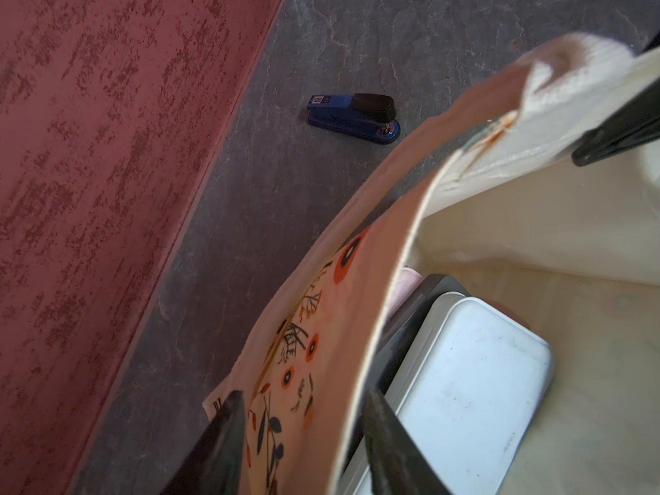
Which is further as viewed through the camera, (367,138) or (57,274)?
(367,138)

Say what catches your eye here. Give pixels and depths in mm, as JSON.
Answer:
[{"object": "pencil case", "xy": [469, 386], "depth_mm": 201}, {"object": "blue stapler", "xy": [353, 118], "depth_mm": 435}]

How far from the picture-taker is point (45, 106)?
27.7cm

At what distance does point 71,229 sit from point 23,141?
0.347 ft

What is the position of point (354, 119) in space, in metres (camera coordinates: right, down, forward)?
(0.035, -0.187, 0.438)

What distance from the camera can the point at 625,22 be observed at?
1.396 ft

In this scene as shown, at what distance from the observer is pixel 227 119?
536 millimetres

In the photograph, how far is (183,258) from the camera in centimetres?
46.2

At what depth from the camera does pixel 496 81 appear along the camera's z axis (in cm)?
9.9

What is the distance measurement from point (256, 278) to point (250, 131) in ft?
0.88

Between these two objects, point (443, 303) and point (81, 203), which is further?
point (81, 203)

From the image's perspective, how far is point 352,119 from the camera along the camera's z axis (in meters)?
0.44

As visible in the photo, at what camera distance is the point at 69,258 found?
1.099 feet

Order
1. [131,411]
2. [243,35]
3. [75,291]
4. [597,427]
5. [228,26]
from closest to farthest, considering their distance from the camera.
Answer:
[597,427] → [75,291] → [131,411] → [228,26] → [243,35]

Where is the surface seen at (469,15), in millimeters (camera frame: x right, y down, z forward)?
(230, -362, 484)

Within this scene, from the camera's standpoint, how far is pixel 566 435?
201mm

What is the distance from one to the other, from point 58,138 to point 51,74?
0.208 ft

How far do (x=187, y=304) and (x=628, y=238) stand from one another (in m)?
0.49
